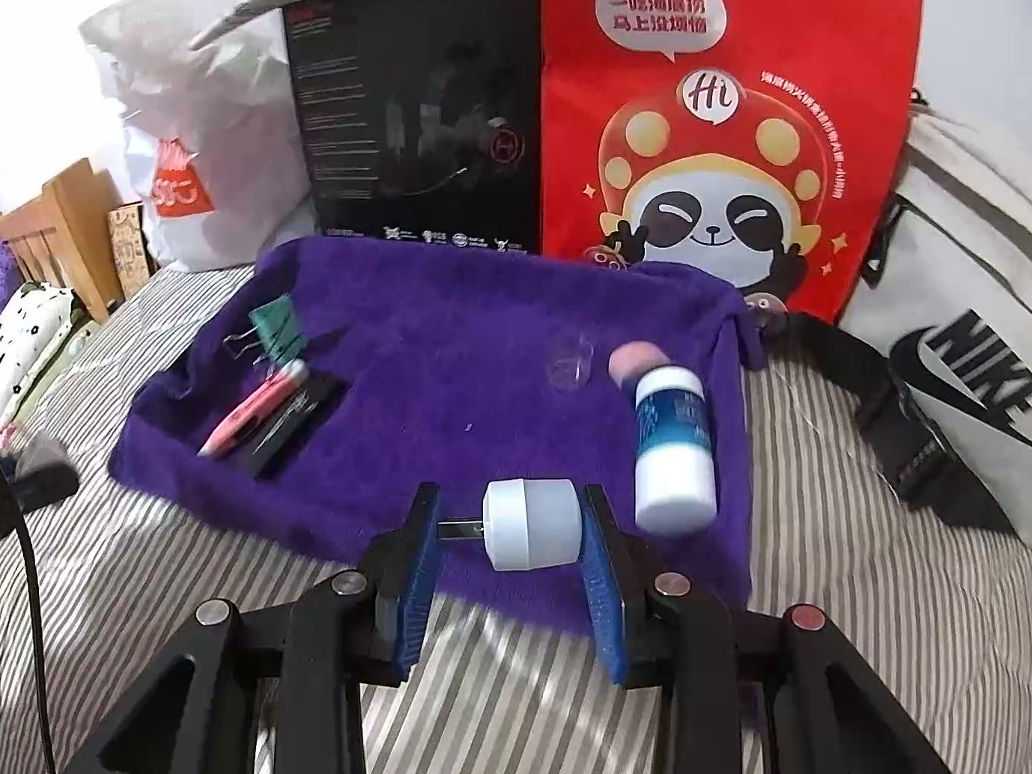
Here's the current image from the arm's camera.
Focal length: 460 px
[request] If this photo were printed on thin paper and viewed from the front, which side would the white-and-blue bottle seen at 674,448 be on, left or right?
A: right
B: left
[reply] A: right
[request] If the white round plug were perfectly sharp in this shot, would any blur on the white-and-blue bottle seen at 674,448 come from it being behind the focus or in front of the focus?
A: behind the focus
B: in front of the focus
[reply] A: behind the focus
